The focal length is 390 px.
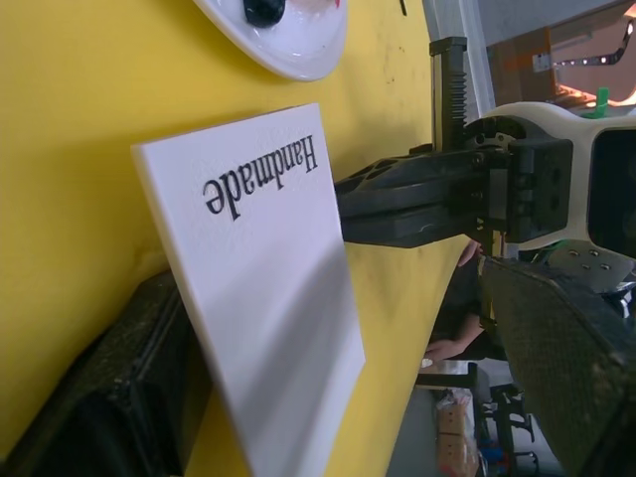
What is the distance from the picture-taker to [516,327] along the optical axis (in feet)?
0.278

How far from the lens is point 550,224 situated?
148 mm

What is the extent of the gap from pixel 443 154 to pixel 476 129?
39mm

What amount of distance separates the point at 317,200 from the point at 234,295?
0.140 feet

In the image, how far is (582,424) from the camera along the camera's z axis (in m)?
0.063

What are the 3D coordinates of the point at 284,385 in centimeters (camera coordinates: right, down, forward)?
(-0.8, 3.2, 8.5)

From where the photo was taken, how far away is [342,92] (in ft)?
0.561

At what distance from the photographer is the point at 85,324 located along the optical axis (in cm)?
6.6

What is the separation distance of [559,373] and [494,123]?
125mm

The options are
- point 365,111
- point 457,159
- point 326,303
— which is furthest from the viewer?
point 365,111

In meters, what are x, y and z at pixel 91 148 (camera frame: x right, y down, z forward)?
(-0.041, -0.016, 0.069)

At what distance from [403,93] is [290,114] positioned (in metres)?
0.195

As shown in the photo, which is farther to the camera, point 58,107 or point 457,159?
point 457,159

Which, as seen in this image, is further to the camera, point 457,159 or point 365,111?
point 365,111

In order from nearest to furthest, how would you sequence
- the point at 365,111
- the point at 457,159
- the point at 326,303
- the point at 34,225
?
the point at 34,225 → the point at 326,303 → the point at 457,159 → the point at 365,111

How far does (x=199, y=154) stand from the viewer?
0.067 m

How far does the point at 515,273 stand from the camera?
0.085m

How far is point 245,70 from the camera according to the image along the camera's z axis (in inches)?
4.27

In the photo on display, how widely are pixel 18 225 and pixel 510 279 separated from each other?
93mm

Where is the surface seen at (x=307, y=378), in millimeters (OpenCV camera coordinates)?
(-3, 34, 95)

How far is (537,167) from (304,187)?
90 mm

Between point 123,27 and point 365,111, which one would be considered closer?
point 123,27

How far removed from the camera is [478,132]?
0.170 metres
